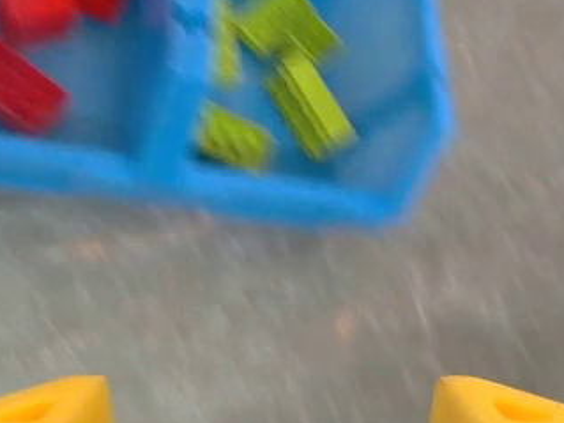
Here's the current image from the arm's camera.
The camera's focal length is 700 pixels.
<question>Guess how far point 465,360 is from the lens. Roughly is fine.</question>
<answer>Approximately 479 mm.</answer>
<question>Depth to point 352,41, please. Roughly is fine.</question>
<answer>Approximately 484 mm.</answer>
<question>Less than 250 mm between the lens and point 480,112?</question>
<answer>No.</answer>
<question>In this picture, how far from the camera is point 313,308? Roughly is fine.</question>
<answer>Approximately 442 mm.</answer>
